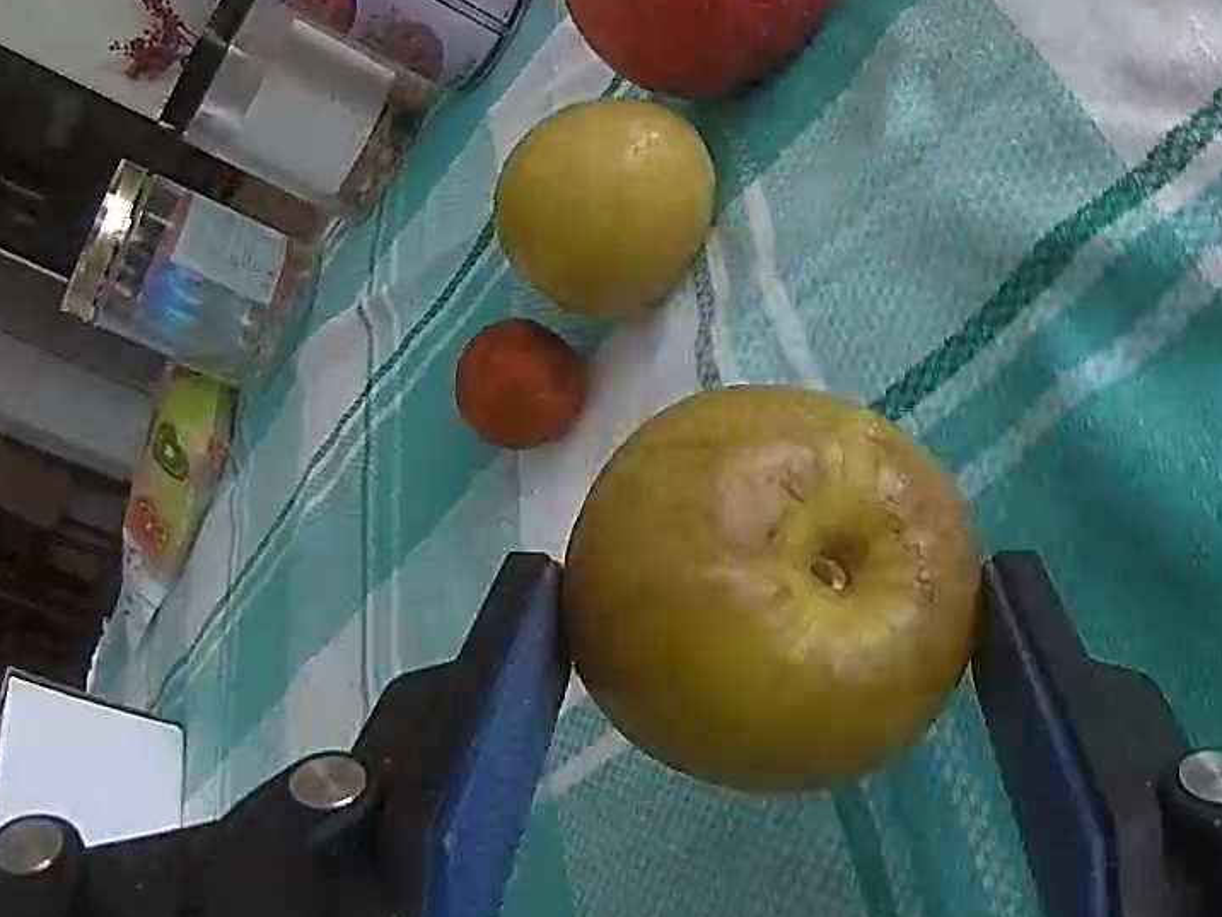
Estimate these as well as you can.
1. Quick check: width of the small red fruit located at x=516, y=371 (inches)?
1.2in.
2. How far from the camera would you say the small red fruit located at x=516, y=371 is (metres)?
0.246m.
